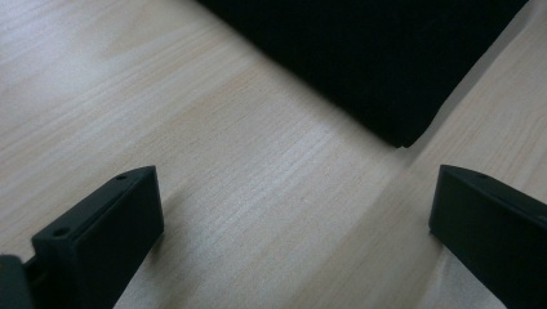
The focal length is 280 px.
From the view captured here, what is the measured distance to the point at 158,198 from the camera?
0.266 feet

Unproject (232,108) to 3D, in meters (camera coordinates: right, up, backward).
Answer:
(-0.017, 0.020, -0.122)

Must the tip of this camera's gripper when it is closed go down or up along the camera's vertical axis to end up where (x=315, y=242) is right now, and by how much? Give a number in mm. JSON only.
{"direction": "down", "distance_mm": 24}

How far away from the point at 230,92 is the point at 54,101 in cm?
7.8

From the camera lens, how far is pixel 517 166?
11.1 cm

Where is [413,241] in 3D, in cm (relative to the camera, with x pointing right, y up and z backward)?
(5.0, -3.1, -9.7)

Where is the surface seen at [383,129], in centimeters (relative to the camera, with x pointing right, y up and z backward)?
(4.7, 1.0, -11.8)

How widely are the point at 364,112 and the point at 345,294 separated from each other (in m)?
0.073

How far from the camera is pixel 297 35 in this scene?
0.462ft

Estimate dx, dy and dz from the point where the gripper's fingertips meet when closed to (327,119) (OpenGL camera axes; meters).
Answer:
(0.013, 0.022, -0.008)

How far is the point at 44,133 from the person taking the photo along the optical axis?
0.378 feet

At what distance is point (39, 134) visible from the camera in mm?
115

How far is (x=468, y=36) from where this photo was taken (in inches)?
5.62

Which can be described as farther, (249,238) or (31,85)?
(31,85)

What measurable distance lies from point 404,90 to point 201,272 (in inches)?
4.45

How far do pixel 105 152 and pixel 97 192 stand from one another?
51 mm

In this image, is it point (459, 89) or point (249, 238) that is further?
point (459, 89)

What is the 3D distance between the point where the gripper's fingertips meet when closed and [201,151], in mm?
40

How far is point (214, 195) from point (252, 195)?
0.014 metres

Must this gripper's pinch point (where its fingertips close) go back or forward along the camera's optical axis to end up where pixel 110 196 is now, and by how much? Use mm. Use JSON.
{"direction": "back", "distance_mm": 47}

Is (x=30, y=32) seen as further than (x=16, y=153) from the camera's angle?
Yes

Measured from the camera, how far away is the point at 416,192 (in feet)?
0.347

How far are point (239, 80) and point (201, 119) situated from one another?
0.087 ft

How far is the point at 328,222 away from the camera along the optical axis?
100mm

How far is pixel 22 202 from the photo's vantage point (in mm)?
101
